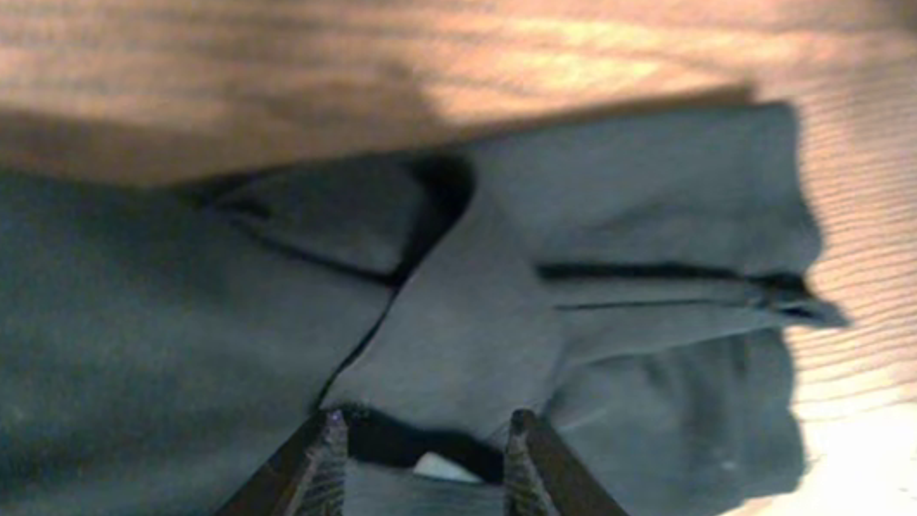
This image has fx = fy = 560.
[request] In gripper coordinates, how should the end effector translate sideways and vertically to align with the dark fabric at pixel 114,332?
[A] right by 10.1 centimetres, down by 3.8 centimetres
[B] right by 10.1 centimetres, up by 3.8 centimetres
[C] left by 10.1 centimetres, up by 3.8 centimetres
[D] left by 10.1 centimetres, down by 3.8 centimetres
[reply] D
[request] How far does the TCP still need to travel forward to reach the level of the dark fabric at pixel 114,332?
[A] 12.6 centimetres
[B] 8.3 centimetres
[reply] B
